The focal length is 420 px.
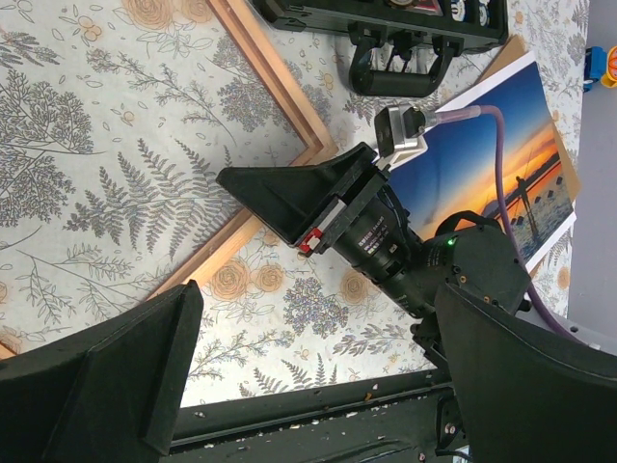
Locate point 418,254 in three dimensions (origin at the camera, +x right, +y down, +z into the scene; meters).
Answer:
(0.085, 0.017, 0.314)

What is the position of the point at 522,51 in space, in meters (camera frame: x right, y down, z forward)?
(0.322, -0.271, 0.610)

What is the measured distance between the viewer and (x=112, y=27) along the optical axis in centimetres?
32.6

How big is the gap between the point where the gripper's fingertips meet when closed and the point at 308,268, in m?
0.279

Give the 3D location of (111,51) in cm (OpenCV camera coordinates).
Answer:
(-15.3, -13.9, 32.6)

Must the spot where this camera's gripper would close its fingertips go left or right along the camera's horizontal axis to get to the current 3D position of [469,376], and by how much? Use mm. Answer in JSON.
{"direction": "right", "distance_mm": 42}

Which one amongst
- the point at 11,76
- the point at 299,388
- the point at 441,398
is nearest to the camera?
the point at 11,76

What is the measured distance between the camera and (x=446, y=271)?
0.891ft

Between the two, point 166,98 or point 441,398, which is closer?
point 166,98

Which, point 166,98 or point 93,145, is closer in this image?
point 93,145

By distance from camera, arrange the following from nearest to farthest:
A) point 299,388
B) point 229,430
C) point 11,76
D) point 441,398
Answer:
point 11,76
point 229,430
point 299,388
point 441,398

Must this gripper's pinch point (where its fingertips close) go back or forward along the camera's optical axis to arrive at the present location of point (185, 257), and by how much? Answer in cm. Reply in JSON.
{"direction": "forward", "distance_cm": 21.2}

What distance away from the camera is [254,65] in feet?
1.274

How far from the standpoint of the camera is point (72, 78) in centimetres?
31.3

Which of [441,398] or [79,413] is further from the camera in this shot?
[441,398]

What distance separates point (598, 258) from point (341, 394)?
1.973 ft

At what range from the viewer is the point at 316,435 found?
0.437m

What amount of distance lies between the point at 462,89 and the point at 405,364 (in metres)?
0.366

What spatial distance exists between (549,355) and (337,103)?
39.7 centimetres

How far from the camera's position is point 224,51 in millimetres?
374

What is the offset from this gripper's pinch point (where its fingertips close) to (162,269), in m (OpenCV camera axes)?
(-0.125, 0.012, 0.202)

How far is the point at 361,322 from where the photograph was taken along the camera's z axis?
0.466m

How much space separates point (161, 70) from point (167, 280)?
0.173 m

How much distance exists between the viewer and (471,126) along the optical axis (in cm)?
55.1

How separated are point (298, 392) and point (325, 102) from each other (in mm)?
301

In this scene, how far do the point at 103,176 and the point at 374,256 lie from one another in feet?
0.723

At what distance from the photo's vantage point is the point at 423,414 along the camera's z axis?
1.720ft
